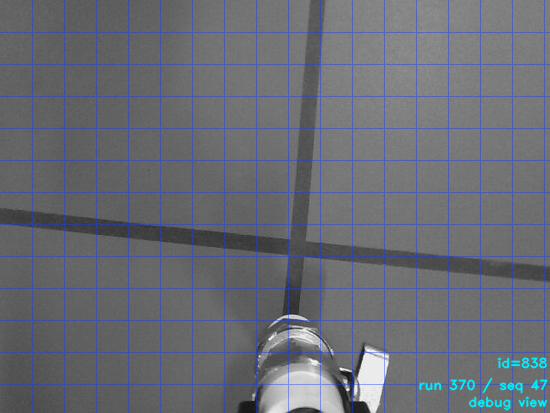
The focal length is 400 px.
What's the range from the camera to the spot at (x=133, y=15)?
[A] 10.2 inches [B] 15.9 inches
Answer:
A
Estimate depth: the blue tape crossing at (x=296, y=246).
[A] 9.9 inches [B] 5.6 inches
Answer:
A
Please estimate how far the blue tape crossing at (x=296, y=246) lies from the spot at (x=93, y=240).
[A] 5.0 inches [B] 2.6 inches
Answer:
A
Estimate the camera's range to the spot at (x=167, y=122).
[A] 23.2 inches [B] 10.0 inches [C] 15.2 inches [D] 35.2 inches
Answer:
B
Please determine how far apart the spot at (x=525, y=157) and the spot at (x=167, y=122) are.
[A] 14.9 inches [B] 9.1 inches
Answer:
B
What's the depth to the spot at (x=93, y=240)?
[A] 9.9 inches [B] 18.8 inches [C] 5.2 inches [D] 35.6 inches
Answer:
A
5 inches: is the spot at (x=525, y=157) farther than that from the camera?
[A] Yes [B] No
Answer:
A
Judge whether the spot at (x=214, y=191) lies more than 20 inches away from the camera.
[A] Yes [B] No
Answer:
B
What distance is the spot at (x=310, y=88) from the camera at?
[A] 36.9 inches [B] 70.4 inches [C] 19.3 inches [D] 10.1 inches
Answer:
D
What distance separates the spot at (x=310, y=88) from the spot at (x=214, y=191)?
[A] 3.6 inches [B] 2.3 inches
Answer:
A
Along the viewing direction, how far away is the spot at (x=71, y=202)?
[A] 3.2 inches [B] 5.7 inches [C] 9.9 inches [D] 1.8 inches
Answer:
C
